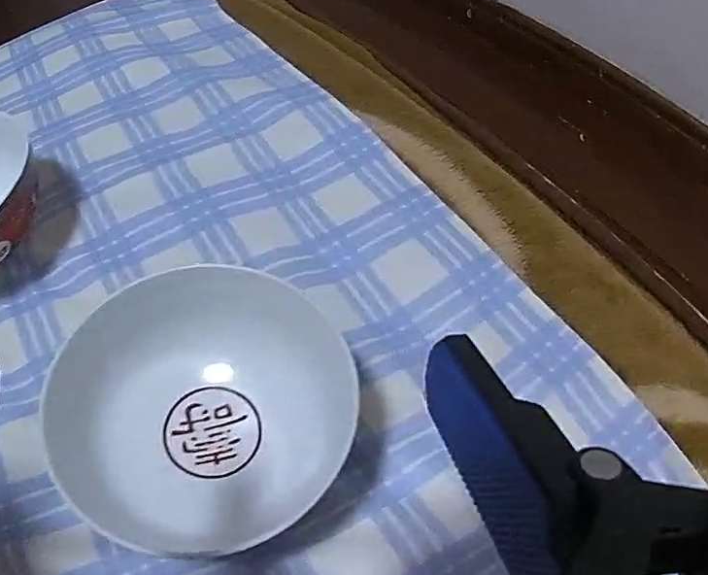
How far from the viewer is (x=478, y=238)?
30.7 cm

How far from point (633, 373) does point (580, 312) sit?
0.138 feet

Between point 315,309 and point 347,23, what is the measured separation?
3.670ft

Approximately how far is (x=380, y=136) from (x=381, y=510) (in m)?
0.214

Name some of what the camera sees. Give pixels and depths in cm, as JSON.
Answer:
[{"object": "tan blanket", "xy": [536, 215], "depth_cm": 32.6}]

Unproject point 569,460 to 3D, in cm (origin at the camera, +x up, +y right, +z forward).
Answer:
(-2.7, 3.3, 8.5)

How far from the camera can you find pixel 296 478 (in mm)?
227

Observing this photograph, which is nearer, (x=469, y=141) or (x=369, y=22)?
(x=469, y=141)

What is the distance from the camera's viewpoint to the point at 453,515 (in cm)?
22.4

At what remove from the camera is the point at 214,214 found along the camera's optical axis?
0.306 meters

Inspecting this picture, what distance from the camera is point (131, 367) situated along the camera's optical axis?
0.236 metres

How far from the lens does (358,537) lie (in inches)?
8.56

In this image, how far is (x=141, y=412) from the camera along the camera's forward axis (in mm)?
238

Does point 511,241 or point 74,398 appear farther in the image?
point 511,241

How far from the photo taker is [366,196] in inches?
12.69

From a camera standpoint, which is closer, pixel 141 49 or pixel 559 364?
pixel 559 364

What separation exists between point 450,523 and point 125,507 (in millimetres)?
123

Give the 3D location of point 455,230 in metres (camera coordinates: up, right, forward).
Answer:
(0.028, 0.053, 0.310)
